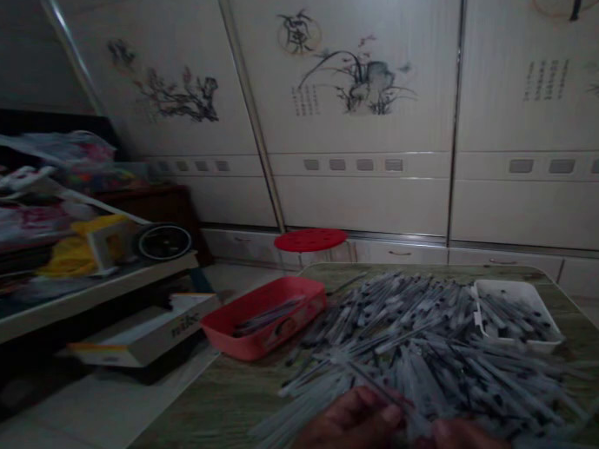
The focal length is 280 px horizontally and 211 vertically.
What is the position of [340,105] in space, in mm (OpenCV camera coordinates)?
(180, -704, 1266)

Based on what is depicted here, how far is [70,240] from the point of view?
1425 mm

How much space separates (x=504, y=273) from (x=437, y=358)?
424 millimetres

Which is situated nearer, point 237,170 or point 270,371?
point 270,371

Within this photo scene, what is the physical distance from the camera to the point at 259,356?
0.514 m

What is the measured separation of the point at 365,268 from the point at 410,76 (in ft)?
3.325

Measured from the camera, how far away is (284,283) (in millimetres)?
671

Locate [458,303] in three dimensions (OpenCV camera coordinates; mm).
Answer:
(300, 207, 474)

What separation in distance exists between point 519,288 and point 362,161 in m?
1.041

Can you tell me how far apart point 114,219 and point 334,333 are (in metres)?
1.185

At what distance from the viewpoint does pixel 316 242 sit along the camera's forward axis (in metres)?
1.310

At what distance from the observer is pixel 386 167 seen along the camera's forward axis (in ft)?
4.144

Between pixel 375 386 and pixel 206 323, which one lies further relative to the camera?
pixel 206 323

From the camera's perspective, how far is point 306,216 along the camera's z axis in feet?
5.642

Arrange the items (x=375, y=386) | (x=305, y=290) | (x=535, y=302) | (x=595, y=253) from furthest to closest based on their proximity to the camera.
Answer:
(x=595, y=253)
(x=305, y=290)
(x=535, y=302)
(x=375, y=386)

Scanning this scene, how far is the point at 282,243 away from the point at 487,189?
96.0 centimetres

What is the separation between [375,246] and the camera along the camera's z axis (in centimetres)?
146.5

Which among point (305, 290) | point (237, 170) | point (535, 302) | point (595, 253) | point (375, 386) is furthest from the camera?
point (237, 170)

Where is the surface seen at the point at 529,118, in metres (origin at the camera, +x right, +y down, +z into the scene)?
(0.810, -0.526, 0.806)

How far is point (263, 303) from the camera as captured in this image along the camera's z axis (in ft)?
2.124

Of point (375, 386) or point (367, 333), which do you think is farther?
point (367, 333)

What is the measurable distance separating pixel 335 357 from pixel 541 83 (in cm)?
122.7

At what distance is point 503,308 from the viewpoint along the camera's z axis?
41.4cm
